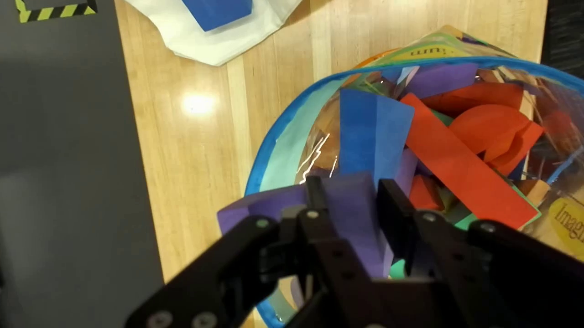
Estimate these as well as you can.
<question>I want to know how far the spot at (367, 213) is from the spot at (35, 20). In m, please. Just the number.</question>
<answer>2.20</answer>
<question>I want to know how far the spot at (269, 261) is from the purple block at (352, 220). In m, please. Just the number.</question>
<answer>0.05</answer>
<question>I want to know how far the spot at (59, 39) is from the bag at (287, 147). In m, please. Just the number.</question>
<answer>1.97</answer>
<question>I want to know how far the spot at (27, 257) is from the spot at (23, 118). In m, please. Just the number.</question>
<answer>0.95</answer>
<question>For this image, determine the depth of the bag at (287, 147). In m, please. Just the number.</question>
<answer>0.28</answer>
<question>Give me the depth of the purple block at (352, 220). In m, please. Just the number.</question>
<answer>0.15</answer>
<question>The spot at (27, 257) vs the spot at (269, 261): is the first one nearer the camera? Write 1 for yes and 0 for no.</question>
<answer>0</answer>
